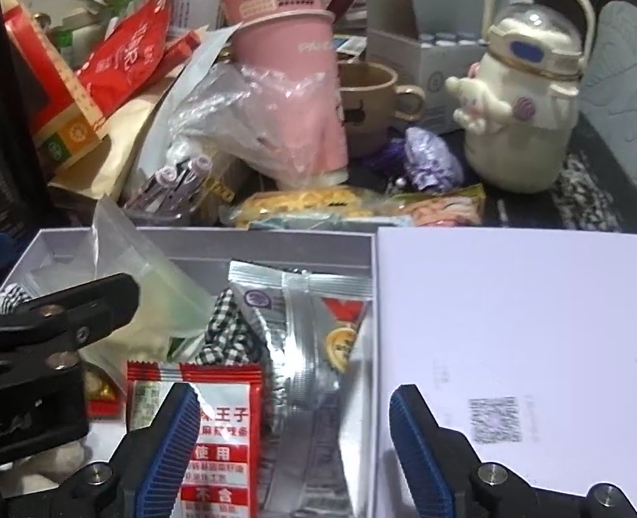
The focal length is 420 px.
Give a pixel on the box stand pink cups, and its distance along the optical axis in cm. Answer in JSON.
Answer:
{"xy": [290, 44], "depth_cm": 26.5}

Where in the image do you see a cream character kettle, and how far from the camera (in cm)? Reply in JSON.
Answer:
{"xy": [520, 105], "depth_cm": 28.0}

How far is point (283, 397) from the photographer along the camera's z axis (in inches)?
5.87

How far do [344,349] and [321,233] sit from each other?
0.08 m

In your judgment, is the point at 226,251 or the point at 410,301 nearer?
the point at 410,301

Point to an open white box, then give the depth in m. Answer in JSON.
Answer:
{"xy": [196, 247], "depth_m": 0.234}

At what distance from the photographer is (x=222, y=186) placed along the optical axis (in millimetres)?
262

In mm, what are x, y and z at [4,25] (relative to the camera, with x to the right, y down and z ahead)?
(-196, -154, 177)

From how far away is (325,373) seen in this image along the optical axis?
0.16 meters

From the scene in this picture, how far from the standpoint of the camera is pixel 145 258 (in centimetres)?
19.4

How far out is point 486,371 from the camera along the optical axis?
15.1 cm

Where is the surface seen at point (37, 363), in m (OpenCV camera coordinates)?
(-0.059, 0.022, 0.071)

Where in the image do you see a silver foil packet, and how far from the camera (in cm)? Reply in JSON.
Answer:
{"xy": [304, 334], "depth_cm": 16.4}

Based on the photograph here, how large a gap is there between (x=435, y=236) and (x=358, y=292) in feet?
0.17

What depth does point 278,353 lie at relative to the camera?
156mm

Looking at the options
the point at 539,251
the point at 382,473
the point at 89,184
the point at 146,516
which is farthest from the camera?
the point at 89,184

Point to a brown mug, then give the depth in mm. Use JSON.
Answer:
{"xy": [371, 98], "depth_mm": 342}

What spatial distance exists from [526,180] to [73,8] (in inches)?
24.59

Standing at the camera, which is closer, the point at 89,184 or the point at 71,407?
the point at 71,407

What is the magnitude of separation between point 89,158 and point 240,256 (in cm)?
14.0

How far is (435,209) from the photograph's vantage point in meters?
0.26

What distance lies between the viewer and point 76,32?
42.6 cm
